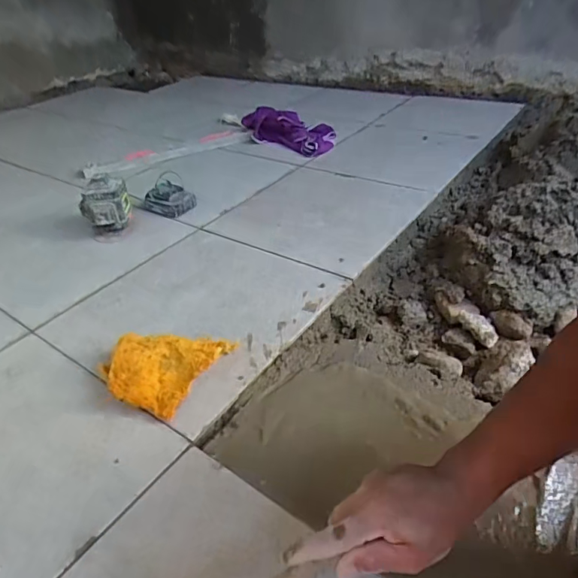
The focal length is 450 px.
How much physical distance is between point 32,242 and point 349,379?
82.8 cm

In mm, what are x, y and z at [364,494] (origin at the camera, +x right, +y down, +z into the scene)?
(69, 187, 413)

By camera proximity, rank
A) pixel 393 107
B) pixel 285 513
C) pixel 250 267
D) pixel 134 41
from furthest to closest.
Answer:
pixel 134 41
pixel 393 107
pixel 250 267
pixel 285 513

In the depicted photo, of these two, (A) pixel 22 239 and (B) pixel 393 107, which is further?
(B) pixel 393 107

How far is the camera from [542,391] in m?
0.392

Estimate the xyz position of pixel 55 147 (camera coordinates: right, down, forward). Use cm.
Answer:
(-75.3, -45.6, 146.7)

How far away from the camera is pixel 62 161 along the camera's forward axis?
1.395 m

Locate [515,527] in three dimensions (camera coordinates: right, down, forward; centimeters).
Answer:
(23.3, 24.5, 46.3)

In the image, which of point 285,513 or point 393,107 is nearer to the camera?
point 285,513

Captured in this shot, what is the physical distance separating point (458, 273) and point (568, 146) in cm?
50.0

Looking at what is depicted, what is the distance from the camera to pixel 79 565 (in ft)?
1.565

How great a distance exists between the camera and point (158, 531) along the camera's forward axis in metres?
0.496

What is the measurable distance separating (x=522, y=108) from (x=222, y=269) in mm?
1289

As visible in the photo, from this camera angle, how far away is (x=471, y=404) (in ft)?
1.898

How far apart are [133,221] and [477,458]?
886 millimetres

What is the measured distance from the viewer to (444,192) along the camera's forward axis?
3.622 ft

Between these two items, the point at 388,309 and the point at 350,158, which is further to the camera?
the point at 350,158

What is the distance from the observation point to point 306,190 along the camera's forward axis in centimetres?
112.8

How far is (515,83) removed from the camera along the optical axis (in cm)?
157.0

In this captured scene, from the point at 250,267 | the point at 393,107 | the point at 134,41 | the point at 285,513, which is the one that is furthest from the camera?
the point at 134,41

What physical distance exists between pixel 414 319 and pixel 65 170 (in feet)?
3.763

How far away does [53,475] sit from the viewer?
56.4 centimetres

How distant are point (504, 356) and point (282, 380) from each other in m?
0.340
